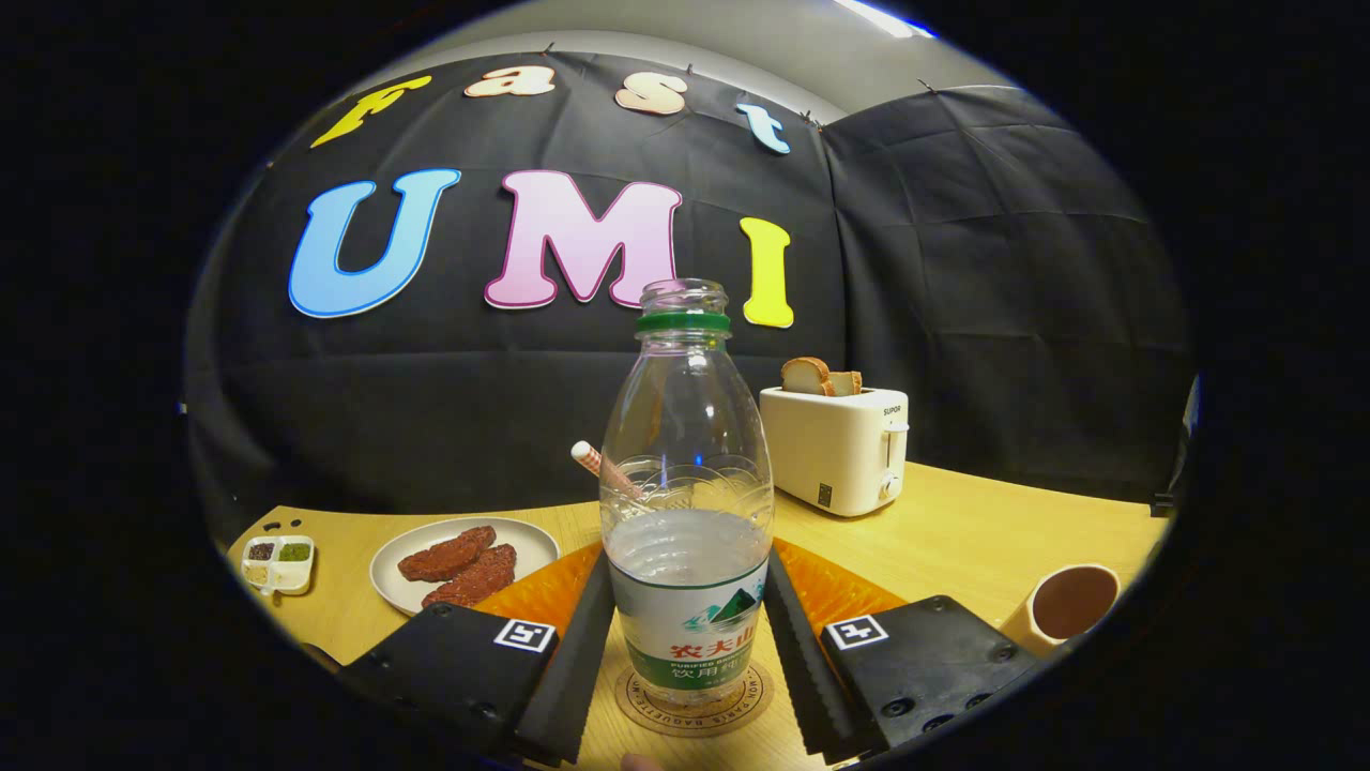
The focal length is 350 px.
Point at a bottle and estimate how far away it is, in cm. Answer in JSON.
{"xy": [687, 490], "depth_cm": 10.2}
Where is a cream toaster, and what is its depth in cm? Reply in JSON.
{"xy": [835, 435], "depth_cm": 37.2}
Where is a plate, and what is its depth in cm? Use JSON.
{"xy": [526, 537], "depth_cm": 31.6}
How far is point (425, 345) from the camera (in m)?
0.380
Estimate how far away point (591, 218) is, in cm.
50.3
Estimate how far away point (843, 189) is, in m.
0.916
